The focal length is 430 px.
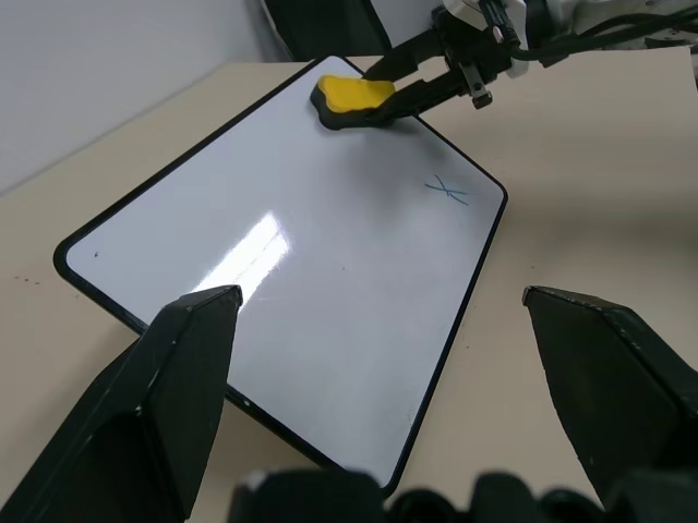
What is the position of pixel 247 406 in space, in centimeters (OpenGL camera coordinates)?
(-4.5, -6.2, -18.7)

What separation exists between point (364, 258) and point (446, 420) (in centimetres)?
10.2

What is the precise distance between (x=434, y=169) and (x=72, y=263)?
0.251 meters

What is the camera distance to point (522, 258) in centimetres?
30.9

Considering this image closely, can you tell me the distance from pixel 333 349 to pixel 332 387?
0.020m

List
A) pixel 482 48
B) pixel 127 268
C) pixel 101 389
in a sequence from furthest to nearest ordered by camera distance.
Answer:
1. pixel 482 48
2. pixel 127 268
3. pixel 101 389

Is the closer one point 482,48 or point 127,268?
point 127,268

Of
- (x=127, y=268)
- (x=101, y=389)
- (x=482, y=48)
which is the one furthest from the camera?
(x=482, y=48)

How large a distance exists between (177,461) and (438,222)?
0.264 metres

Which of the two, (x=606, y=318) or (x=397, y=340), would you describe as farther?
(x=397, y=340)

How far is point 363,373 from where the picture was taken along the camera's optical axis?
0.736 ft

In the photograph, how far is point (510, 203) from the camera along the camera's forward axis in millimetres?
360

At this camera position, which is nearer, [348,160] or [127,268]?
[127,268]

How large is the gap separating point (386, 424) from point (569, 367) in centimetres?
14.6

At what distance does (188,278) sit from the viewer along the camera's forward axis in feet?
0.659

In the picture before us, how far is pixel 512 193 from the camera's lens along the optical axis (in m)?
0.370

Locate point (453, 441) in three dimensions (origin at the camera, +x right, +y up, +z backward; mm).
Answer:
(54, -91, -221)

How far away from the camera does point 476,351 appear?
259 mm

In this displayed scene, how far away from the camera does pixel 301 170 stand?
272mm

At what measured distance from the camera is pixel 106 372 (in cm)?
6.4

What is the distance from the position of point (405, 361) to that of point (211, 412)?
17.0 cm

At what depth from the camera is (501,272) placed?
0.303 metres

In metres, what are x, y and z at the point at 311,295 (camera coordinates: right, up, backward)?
(-0.020, -0.016, -0.232)
